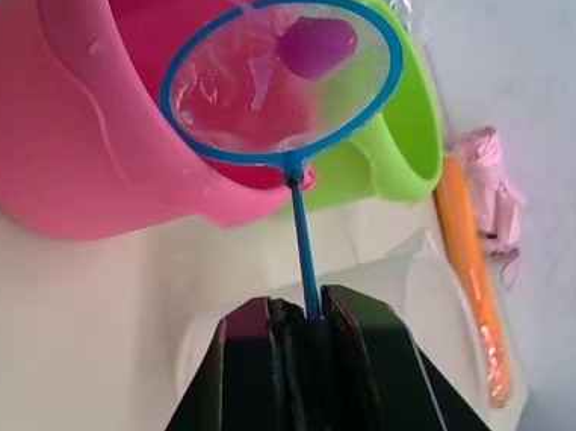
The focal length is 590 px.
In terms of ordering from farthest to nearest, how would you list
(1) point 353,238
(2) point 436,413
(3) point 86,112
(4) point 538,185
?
(4) point 538,185 > (1) point 353,238 > (3) point 86,112 > (2) point 436,413

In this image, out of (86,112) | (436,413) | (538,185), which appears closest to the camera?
(436,413)

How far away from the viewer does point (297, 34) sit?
19.0 centimetres

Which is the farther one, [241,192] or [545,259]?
[545,259]

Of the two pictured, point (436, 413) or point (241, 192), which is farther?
point (241, 192)

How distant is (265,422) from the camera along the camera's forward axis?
6.1 centimetres

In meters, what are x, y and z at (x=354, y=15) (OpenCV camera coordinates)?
(0.021, -0.063, 0.192)

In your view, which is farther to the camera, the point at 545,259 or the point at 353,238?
the point at 545,259

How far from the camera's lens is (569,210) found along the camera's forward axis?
2.547ft

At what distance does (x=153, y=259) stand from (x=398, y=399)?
23.7 cm

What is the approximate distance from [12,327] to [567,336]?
778 millimetres

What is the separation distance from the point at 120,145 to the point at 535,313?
30.44 inches

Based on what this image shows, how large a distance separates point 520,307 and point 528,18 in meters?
0.38

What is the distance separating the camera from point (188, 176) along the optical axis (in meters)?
0.18

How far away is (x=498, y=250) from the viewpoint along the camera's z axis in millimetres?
778

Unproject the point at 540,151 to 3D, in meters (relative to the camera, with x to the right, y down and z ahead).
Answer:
(0.324, -0.080, 0.776)

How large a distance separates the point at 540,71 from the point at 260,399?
788 mm

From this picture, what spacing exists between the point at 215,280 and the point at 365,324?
25.5cm

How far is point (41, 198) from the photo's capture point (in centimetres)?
20.7

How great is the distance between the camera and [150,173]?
17.3cm

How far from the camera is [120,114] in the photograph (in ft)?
0.55

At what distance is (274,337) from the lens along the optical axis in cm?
7.6

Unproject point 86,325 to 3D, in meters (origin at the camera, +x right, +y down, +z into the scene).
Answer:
(-0.084, 0.046, 0.242)
